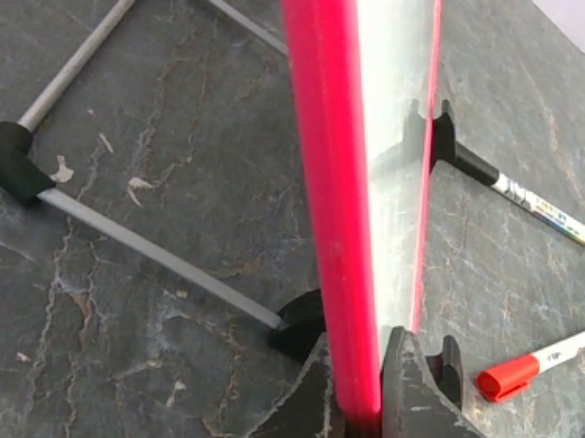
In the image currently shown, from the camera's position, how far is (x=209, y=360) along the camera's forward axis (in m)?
0.21

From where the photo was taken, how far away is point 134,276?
211 millimetres

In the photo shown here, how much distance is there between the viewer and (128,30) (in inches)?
10.81

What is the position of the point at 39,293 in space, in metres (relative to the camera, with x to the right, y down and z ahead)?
(-0.067, 0.021, 0.190)

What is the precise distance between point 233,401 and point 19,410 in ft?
0.20

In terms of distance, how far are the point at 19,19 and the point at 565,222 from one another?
1.064 feet

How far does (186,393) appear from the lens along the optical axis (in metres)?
0.20

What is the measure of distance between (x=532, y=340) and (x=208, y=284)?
0.18 metres

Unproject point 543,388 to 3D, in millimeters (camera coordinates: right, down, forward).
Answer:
(120, 81, 307)

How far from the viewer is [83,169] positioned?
223 millimetres

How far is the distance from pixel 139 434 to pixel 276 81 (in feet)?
0.60

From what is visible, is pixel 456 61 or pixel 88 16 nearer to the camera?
pixel 88 16

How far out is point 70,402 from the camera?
0.18 meters

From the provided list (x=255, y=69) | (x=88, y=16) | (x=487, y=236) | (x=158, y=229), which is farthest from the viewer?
(x=487, y=236)

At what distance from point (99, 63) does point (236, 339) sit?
112mm

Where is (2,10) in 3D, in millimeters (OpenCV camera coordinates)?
(-95, -69, 242)

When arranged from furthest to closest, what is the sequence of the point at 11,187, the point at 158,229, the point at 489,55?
the point at 489,55, the point at 158,229, the point at 11,187

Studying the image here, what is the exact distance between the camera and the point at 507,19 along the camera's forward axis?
1.966 feet

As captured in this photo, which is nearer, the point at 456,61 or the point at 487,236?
the point at 487,236

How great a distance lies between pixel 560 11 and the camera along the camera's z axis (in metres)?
0.75

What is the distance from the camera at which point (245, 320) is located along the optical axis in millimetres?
226

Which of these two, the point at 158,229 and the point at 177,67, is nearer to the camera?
the point at 158,229

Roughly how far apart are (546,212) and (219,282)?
0.862 ft
